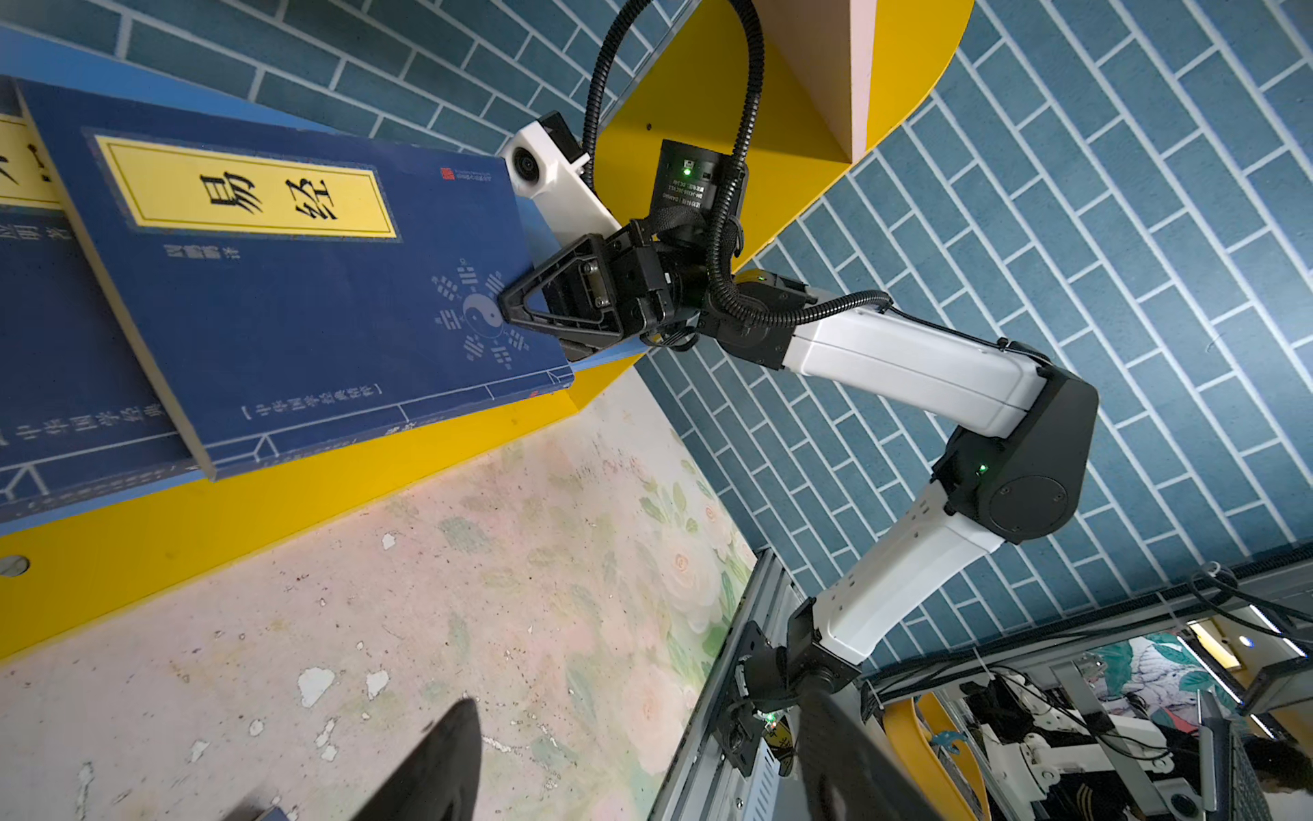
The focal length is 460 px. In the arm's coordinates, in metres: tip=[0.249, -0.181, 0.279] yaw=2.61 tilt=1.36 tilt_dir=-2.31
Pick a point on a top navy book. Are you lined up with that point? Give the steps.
Top navy book: at (298, 298)
Spot straight below the gripper: below the image
Offset right in the image ~ -0.106 m
Offset up in the image ~ 0.139 m
Image right, in the arm's axes = (cos(yaw), sin(yaw)) = (cos(2.61), sin(2.61)) = (-0.862, 0.507)
Image up, in the arm's axes = (-sin(yaw), cos(yaw)) = (-0.507, -0.862)
Move = offset right * image right + offset up * image up = -0.106 * (-0.862, 0.507) + 0.139 * (-0.507, -0.862) = (0.021, -0.174) m
New position = tip + move = (0.249, -0.181) + (0.021, -0.174) = (0.270, -0.355) m
Distance to move = sqrt(0.021**2 + (-0.174)**2) = 0.175 m
Lined up (within 0.02 m)? 0.175 >= 0.02, so no
